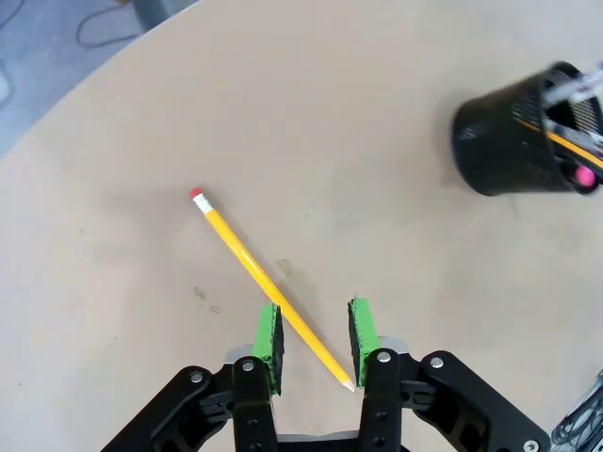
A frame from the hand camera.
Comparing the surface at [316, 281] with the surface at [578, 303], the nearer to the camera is the surface at [316, 281].
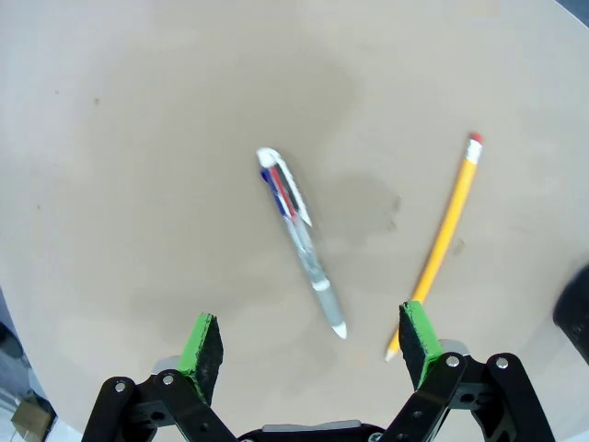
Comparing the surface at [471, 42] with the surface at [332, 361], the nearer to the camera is the surface at [471, 42].
